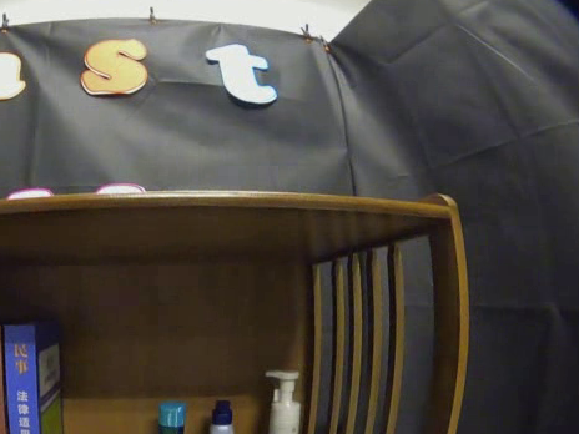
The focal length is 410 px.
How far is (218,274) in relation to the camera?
0.670 meters

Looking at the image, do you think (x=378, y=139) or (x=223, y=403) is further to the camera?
(x=378, y=139)

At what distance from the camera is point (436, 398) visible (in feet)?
1.200

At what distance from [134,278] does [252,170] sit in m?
0.568

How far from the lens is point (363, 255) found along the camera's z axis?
59.3 cm

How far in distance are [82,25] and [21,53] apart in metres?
0.237

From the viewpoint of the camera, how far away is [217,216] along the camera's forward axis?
35.6 centimetres

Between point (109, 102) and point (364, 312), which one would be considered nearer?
point (364, 312)

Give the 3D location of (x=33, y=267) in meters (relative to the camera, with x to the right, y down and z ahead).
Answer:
(-0.416, 0.084, 0.569)

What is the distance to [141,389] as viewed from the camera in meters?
0.569

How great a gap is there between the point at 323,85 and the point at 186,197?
3.829ft

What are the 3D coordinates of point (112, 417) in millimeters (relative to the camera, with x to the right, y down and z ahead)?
(-267, 371, 537)

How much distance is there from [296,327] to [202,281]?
0.186m

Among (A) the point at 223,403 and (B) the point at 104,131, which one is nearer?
(A) the point at 223,403

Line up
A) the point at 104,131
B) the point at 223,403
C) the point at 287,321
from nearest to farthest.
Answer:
the point at 223,403 < the point at 287,321 < the point at 104,131

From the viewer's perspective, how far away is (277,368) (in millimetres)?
654

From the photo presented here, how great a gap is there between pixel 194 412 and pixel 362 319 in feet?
1.067

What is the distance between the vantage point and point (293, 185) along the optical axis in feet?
3.724

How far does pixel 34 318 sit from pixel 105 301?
0.127 metres

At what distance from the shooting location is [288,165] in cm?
115.3

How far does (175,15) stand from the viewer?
1293mm

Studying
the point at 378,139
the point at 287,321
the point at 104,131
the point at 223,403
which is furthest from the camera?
the point at 378,139

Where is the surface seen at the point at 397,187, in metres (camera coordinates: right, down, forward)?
(0.345, -0.117, 1.254)
